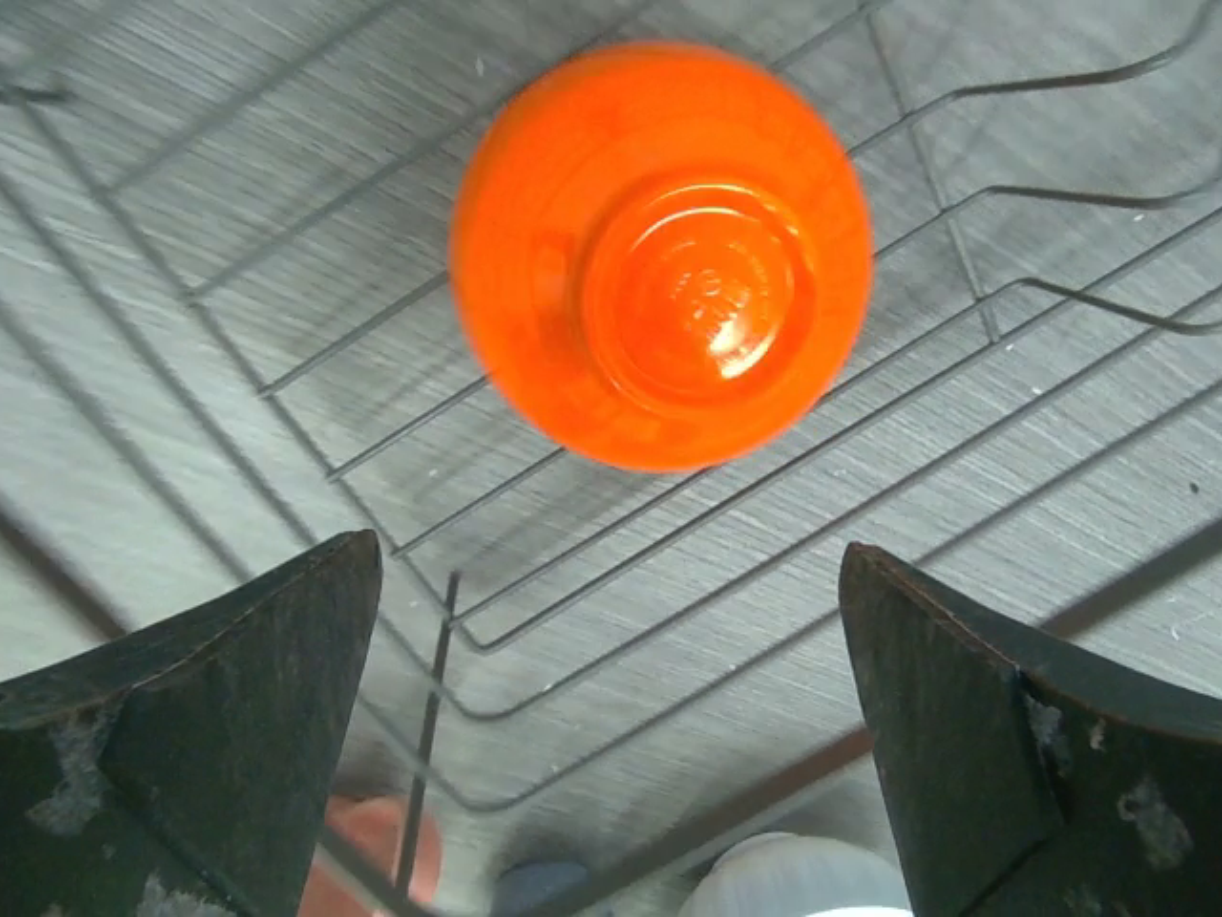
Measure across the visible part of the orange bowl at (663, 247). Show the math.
Real size ≈ 9.8 cm
Edge pixels: (510, 104), (811, 405)
Size in the image = √((811 − 510)² + (405 − 104)²) = 426 px
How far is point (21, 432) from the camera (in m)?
0.241
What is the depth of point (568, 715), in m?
0.314
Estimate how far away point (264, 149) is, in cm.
22.4
